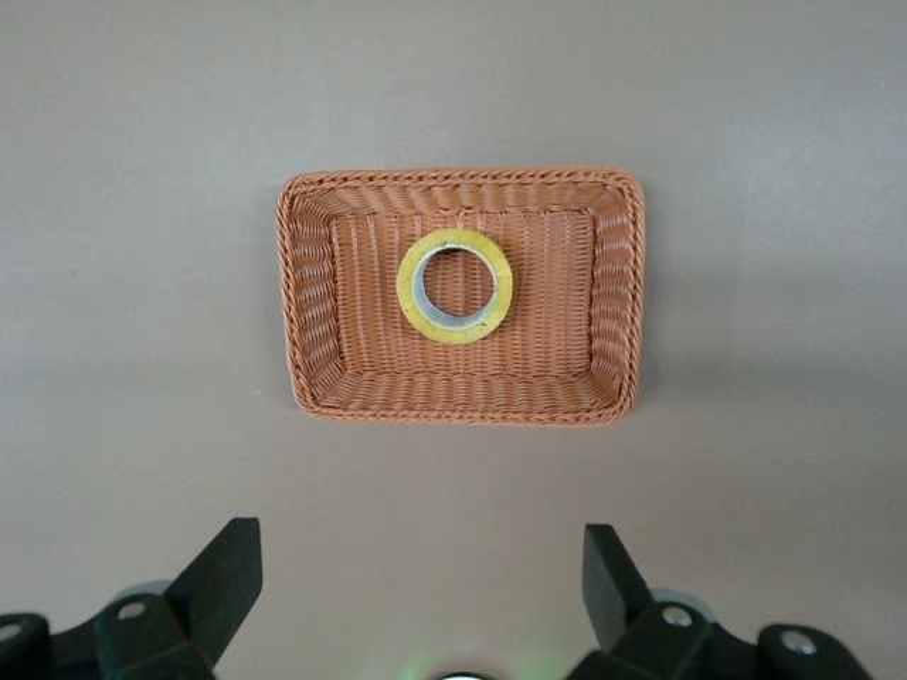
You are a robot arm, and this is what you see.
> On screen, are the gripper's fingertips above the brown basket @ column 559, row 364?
No.
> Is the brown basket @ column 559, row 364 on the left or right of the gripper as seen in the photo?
For the brown basket, it's right.
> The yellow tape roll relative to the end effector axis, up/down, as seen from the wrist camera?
Target offset 1.8in up.
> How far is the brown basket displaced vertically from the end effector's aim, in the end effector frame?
You need 0.2in up.
